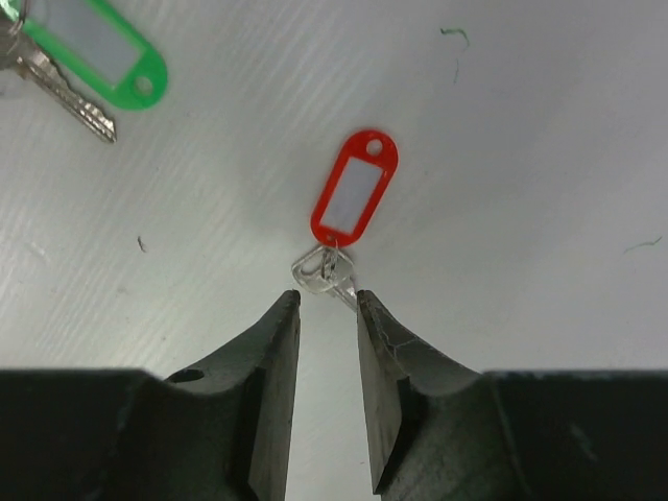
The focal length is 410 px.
Pixel <520, 188> and the green-tagged key at <99, 47> sit about 15.7 centimetres from each other.
The vector from pixel <400, 477> to pixel <104, 366> has a length of 17.0 centimetres.
Checking pixel <520, 188> against the green-tagged key at <99, 47>, the one with less depth is the green-tagged key at <99, 47>.
Pixel <507, 364> lies at a distance from pixel <88, 147> of about 22.2 centimetres.
Pixel <601, 275> and pixel <49, 17> sit about 24.0 centimetres from each other.
In this image, the depth of pixel <88, 147> is roughly 13.7 centimetres.
The scene depth at pixel <104, 366> is 19.1 centimetres.
From the camera's viewpoint, the closer of pixel <601, 275> and pixel <49, 17> is pixel <49, 17>.
